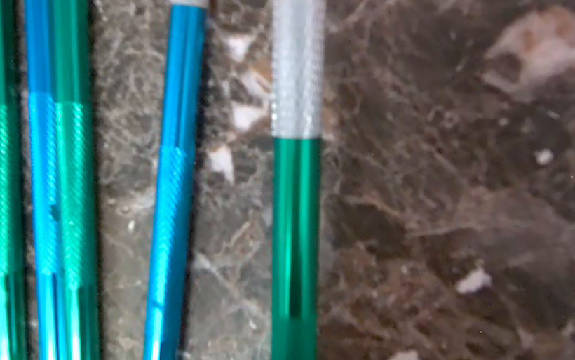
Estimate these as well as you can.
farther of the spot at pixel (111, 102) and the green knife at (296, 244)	The spot at pixel (111, 102).
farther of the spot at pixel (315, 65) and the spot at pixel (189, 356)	The spot at pixel (189, 356).
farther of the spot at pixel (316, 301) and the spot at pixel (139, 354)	The spot at pixel (139, 354).
